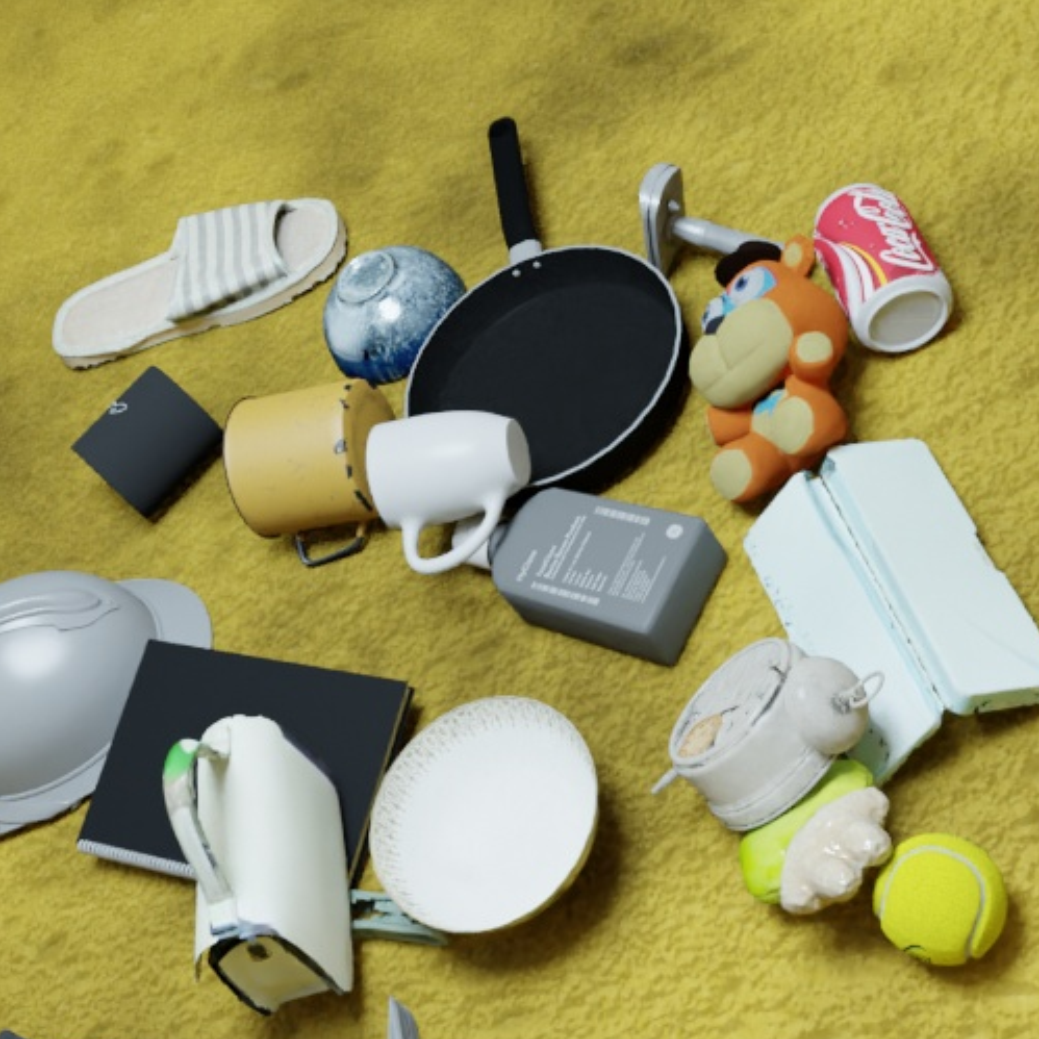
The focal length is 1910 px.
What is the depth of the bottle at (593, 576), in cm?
120.2
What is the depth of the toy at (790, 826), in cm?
100.1
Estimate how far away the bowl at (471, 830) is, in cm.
110.5
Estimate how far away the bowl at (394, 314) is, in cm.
141.4
